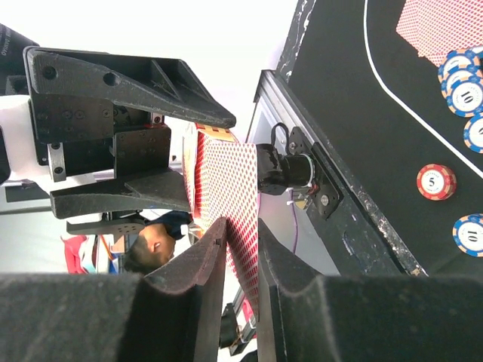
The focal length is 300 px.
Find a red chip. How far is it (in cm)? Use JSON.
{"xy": [436, 180], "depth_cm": 32.3}
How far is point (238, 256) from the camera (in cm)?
13.4
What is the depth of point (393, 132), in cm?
39.0
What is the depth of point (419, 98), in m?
0.349
